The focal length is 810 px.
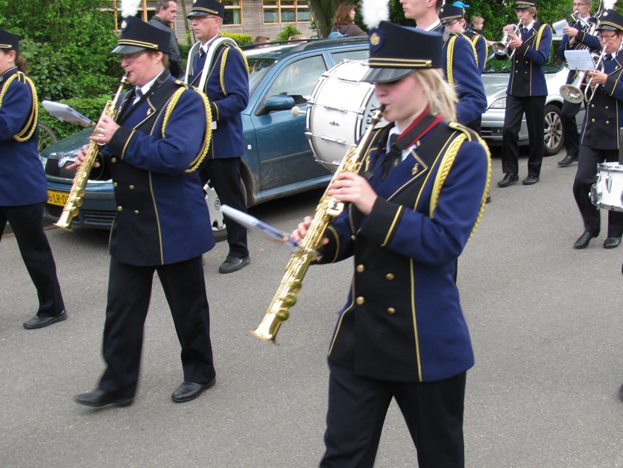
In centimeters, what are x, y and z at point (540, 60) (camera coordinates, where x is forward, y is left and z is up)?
(923, -265, 201)

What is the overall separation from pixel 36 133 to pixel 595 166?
14.7 ft

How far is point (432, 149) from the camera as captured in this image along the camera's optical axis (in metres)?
2.50

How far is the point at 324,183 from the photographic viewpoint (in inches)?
330

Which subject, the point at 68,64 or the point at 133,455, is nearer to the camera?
the point at 133,455

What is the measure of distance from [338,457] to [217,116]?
404 centimetres

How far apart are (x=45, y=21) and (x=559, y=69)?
24.1 feet

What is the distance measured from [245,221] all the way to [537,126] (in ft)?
25.3

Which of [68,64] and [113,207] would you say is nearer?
[113,207]

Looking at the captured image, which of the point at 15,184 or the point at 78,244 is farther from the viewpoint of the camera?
the point at 78,244

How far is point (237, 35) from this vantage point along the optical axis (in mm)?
30214

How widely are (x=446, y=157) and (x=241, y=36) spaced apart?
96.8 ft

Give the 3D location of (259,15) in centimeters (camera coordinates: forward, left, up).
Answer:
(4370, 282, 1189)

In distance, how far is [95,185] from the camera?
7.03 meters

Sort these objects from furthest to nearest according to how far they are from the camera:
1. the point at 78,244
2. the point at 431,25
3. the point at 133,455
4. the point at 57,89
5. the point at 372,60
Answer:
1. the point at 57,89
2. the point at 78,244
3. the point at 431,25
4. the point at 133,455
5. the point at 372,60

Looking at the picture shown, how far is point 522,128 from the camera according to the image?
35.4 ft

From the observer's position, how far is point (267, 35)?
141 feet

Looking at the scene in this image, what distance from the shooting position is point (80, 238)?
7634 millimetres

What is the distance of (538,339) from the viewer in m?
5.09

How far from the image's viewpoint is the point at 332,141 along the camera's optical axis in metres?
6.91

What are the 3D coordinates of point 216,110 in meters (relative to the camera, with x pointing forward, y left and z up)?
(6.23, 0.73, 0.95)

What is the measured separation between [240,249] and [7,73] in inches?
93.8

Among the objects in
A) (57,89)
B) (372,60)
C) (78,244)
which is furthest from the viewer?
(57,89)
